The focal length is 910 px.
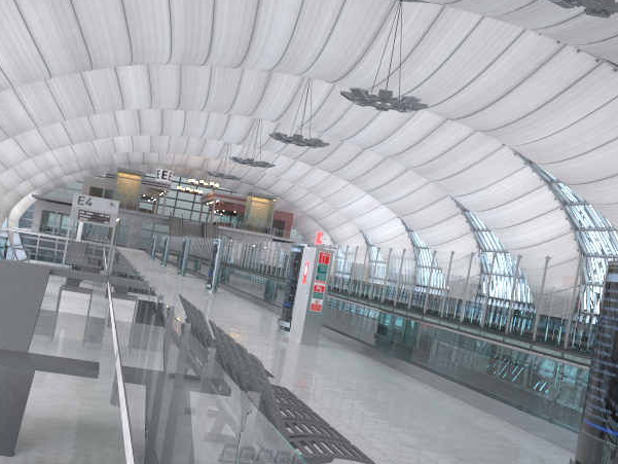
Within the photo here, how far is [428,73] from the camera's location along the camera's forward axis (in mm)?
47475

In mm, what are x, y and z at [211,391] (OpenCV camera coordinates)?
(-333, 544, 3091)

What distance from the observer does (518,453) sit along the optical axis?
8.78 meters

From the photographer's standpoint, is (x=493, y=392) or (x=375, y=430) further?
(x=493, y=392)

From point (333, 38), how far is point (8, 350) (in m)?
26.4

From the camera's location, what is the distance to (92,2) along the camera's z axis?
136ft

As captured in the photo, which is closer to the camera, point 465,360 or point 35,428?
point 465,360

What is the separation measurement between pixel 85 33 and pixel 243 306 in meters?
22.1

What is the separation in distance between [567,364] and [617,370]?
324 centimetres

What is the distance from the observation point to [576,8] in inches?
1266

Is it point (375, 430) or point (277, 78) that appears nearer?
point (375, 430)

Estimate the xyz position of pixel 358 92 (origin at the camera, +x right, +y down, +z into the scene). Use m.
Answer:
(2.15, -6.10, 40.11)

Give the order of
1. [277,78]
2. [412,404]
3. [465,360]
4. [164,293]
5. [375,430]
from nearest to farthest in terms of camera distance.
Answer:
[375,430]
[412,404]
[465,360]
[164,293]
[277,78]

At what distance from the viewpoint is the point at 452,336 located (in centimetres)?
1323

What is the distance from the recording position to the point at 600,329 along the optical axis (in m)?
7.24

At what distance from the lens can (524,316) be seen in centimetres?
1448

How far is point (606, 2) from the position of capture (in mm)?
23446

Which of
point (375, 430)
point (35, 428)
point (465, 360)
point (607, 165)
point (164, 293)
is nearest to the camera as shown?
point (375, 430)

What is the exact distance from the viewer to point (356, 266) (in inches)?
955

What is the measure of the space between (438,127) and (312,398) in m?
55.7

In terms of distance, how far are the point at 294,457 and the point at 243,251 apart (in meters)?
41.9

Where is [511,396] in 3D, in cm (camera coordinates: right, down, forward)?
(248, 201, 1115)

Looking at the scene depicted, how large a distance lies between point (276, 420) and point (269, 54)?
43644mm
